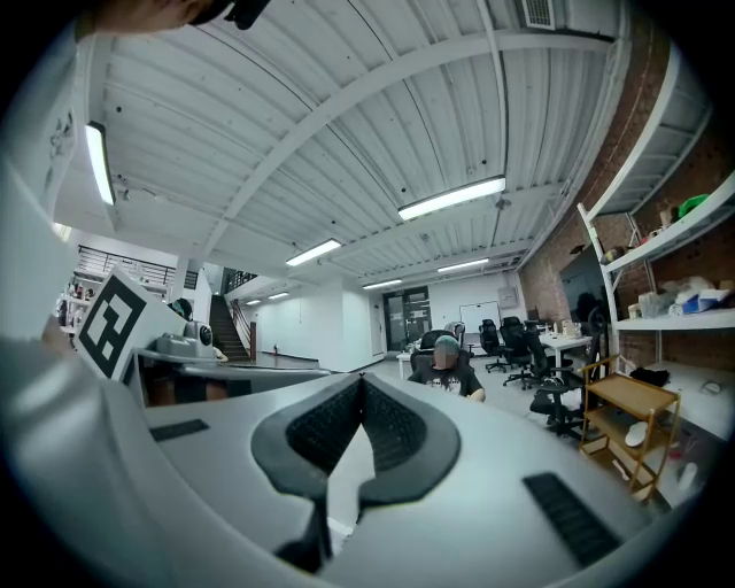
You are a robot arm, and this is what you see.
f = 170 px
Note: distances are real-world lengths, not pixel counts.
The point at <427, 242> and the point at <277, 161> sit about 3.0 metres from each other.
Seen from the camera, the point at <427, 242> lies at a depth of 3.4 metres.
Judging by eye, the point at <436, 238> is 3.2 metres from the camera.
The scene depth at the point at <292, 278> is 4.4 metres.
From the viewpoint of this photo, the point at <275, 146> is 1.2 metres away.
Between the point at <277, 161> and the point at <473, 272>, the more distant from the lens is the point at <473, 272>.
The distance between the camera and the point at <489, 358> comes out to 4.0 metres.
